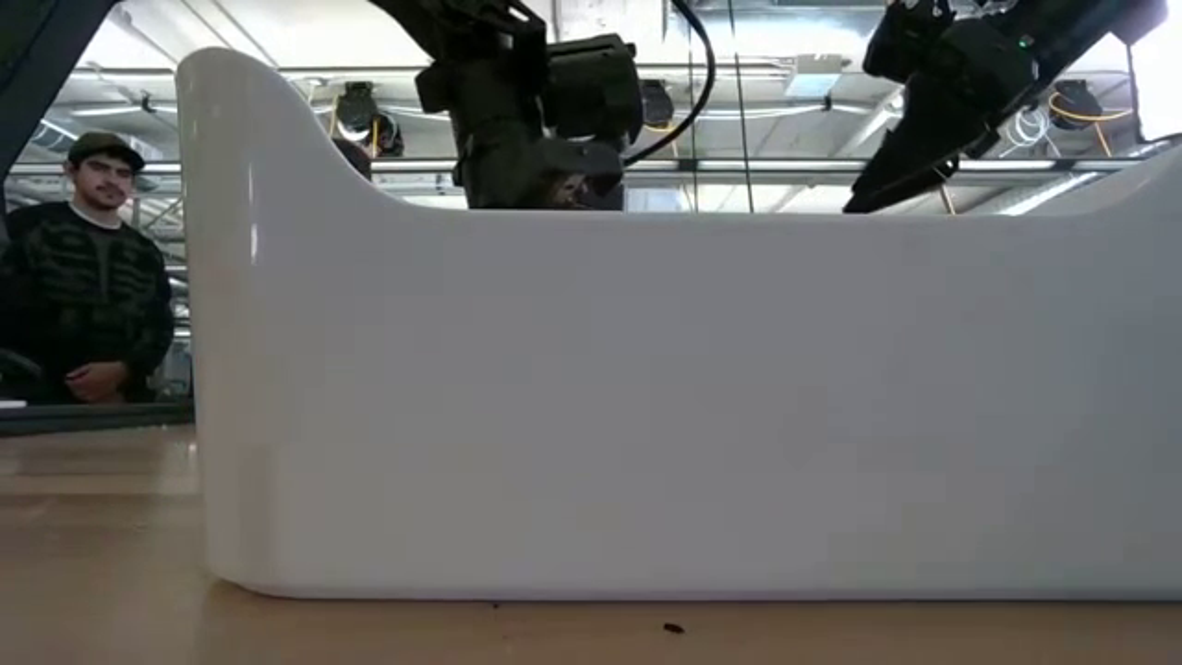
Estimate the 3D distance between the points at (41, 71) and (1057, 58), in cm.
66.1
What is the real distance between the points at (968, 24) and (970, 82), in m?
0.034
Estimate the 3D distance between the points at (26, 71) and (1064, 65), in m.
0.666
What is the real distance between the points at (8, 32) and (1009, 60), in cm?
60.2
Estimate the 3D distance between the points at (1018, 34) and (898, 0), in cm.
7.7
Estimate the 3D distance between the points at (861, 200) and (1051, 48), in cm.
14.1
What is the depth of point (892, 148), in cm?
39.7
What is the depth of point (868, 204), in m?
0.459
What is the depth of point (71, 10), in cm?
39.9
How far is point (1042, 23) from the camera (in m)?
0.385
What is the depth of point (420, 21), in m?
0.423
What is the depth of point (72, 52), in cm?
41.2
